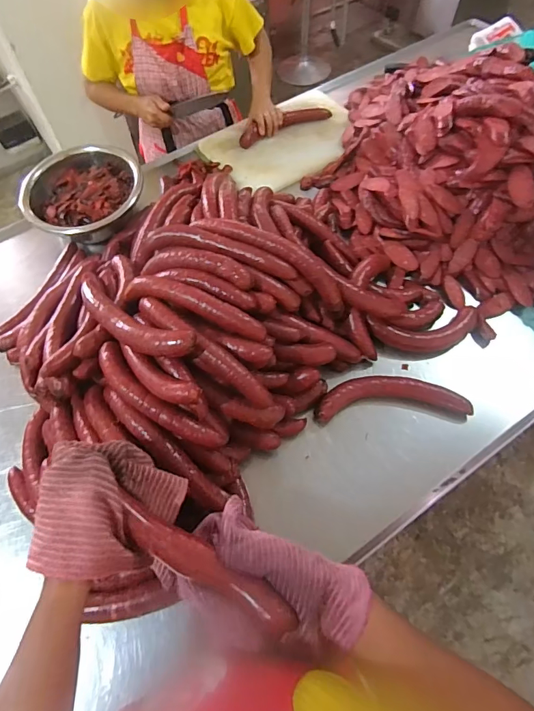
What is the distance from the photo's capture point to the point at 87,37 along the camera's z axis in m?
1.051

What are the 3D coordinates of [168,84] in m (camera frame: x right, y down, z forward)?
(-0.268, -0.729, 1.064)

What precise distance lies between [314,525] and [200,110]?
3.662 feet

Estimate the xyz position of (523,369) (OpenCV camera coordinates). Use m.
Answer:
(0.907, 0.037, 1.583)

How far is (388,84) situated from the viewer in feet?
3.869

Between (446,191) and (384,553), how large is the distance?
3.703 ft

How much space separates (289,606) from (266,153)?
104.7 centimetres

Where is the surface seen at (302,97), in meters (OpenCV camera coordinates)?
(0.104, -0.793, 1.243)

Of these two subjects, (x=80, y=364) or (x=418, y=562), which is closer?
(x=80, y=364)

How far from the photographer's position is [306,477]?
2.574 ft

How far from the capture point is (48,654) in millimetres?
422

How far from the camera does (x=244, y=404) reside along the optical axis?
68.7cm

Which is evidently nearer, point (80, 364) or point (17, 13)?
point (80, 364)

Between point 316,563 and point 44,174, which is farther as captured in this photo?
point 44,174

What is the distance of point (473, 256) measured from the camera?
93.4 centimetres

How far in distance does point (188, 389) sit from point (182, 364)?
0.063m

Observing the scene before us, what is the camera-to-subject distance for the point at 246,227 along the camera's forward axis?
74.4 cm

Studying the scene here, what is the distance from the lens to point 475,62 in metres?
1.003

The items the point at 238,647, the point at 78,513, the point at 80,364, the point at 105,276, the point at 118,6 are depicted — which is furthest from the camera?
the point at 118,6

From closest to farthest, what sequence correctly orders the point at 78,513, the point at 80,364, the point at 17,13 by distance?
the point at 78,513 → the point at 80,364 → the point at 17,13

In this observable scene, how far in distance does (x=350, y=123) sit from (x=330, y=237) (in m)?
0.486

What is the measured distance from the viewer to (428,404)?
2.621 ft

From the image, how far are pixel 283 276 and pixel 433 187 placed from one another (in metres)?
0.435
